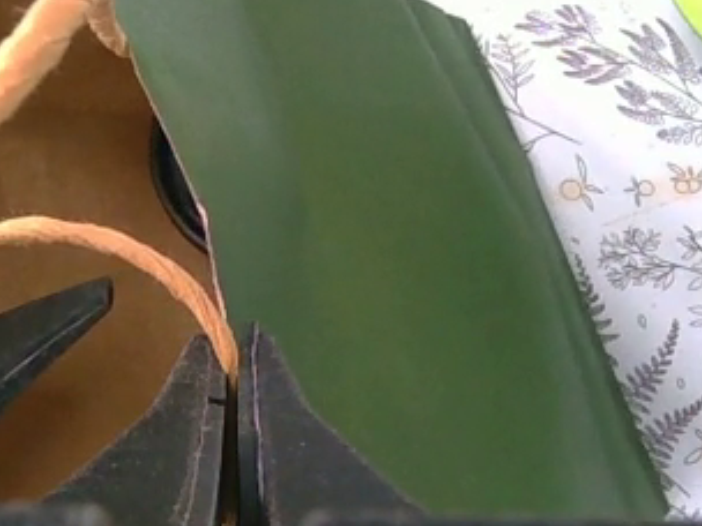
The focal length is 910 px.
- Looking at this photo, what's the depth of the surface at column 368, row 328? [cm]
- 19.3 centimeters
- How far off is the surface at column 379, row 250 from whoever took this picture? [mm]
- 212 millimeters
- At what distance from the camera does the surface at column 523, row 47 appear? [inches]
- 14.9 inches
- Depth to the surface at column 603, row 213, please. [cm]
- 36.4 centimeters
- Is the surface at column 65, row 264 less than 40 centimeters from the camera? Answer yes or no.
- yes
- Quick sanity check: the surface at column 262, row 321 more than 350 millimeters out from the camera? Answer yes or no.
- no
